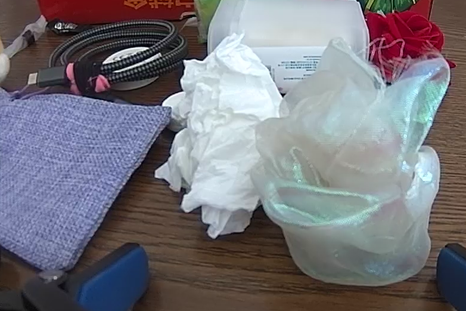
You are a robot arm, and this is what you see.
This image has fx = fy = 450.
Operator: Can I get the width of the iridescent plastic bag at pixel (347,178)? A rough figure will do. Write numbers in words.
Robot: Fifty-three millimetres.
Operator: Checking: how far is the iridescent plastic bag at pixel (347,178) from my camera right now? A rough figure will do. Write numbers in words.
Robot: One hundred sixteen millimetres.
Operator: Now find how far the iridescent plastic bag at pixel (347,178) is from the red rose at pixel (403,36). A rough figure will do. Write numbers in words.
Robot: One hundred forty-three millimetres.
